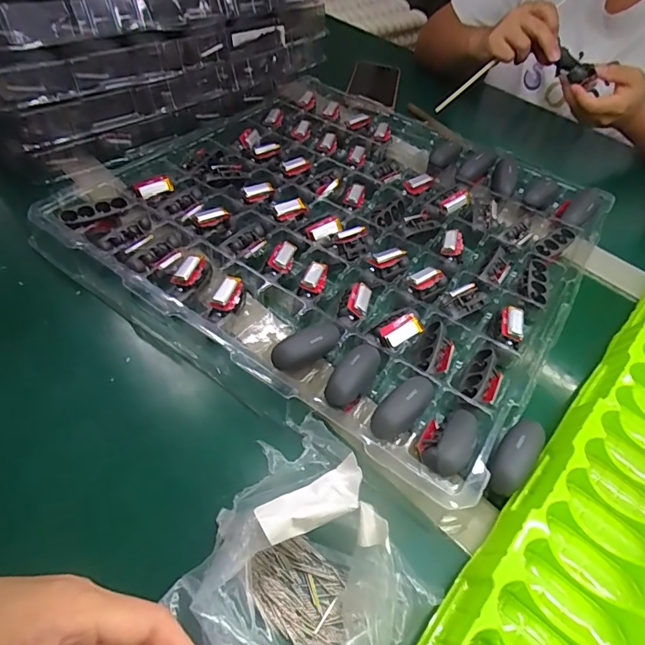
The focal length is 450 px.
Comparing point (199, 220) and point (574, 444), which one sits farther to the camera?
point (199, 220)

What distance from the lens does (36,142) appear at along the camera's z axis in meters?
0.473

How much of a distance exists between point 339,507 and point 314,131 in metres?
0.492

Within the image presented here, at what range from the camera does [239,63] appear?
22.94 inches

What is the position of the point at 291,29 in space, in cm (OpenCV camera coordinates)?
(-4.2, -39.4, 60.6)

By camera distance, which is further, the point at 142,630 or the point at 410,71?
the point at 410,71

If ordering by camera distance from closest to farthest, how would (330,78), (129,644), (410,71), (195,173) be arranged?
(129,644), (195,173), (330,78), (410,71)

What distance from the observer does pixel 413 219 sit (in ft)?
1.600

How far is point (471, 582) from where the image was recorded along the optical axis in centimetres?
26.5

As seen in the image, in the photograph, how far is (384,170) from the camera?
1.820 ft

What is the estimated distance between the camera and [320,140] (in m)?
0.579

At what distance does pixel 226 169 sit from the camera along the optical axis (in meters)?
0.518

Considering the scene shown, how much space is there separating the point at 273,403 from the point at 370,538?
127mm

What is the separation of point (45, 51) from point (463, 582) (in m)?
0.575

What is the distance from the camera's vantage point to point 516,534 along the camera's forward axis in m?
0.271

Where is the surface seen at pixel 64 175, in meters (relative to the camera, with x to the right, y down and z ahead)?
(-0.290, -0.166, 0.506)

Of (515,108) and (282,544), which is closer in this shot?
(282,544)

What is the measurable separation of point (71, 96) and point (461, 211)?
17.06 inches

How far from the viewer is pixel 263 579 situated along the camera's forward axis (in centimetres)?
27.4

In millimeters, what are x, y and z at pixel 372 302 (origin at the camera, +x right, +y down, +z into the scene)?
(46, -19, 420)

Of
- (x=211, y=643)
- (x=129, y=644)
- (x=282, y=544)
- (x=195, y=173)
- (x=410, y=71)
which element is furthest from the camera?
(x=410, y=71)

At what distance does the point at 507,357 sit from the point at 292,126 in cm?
41.4

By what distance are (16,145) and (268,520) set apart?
46.9 cm
